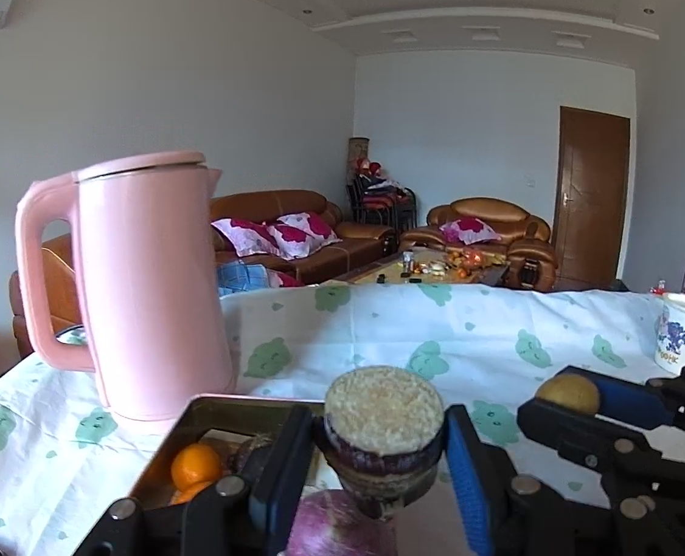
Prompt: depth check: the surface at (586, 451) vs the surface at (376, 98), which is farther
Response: surface at (376, 98)

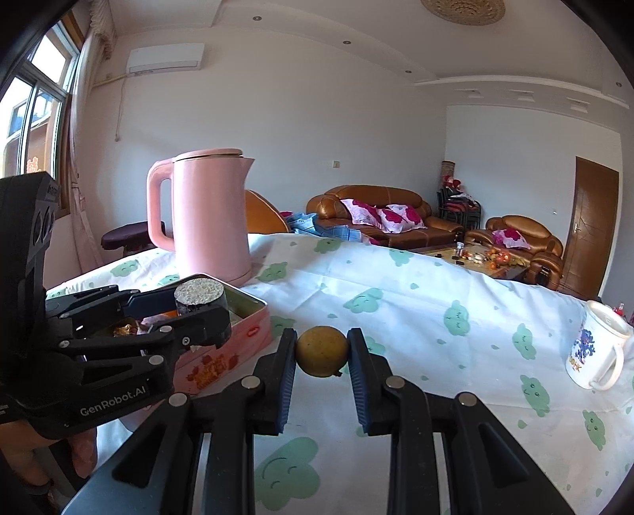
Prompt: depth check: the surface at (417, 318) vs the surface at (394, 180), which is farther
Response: surface at (394, 180)

